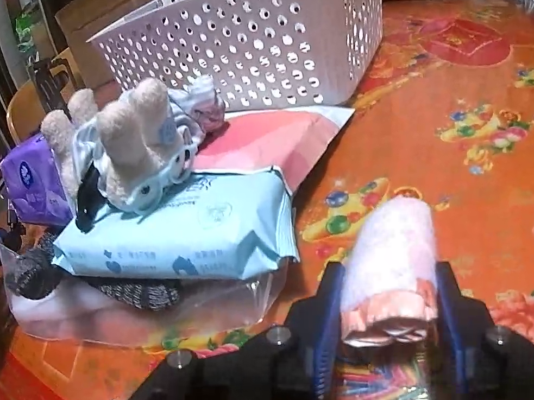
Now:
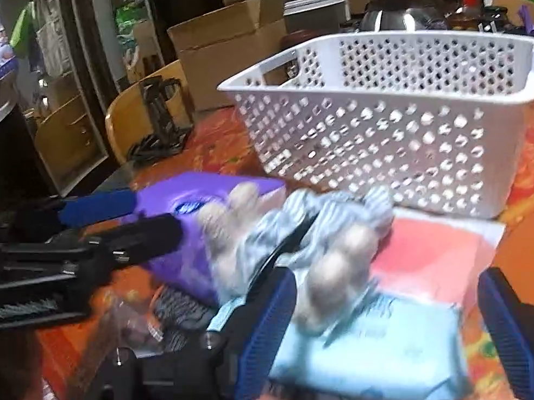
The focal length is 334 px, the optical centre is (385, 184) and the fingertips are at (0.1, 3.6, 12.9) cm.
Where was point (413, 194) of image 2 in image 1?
[256, 94]
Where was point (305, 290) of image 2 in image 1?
[105, 155]
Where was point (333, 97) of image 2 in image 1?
[168, 12]
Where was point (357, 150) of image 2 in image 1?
[197, 61]
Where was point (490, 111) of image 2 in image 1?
out of view
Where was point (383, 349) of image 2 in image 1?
[190, 214]
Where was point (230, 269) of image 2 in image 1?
[70, 172]
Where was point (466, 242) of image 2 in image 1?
[301, 118]
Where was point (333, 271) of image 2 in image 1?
[115, 117]
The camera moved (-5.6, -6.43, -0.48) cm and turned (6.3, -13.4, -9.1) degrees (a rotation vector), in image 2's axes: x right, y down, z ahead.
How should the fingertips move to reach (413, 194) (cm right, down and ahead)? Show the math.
Match in image 1: (256, 94)
Lens distortion: too large to triangulate
Depth by eye ≈ 28.0 cm
Right of the camera = (x - centre x) × depth / focal length = (413 - 385) × 28.0 / 334 = 2.3 cm
Down from the camera = (y - centre y) × depth / focal length = (194 - 184) × 28.0 / 334 = 0.8 cm
From the fingertips = (right, down, depth) - fingertips = (2.3, 0.8, 28.0) - (0.1, 3.6, 12.9) = (2.2, -2.8, 15.1) cm
Between the fingers? no
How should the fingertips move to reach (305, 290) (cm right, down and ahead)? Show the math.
Match in image 1: (105, 155)
Lens distortion: too large to triangulate
Depth by eye ≈ 14.4 cm
Right of the camera ≈ -3.7 cm
Down from the camera ≈ 4.8 cm
From the fingertips = (right, down, depth) - fingertips = (-3.7, 4.8, 14.4) - (0.1, 3.6, 12.9) = (-3.8, 1.2, 1.5) cm
Between the fingers? maybe
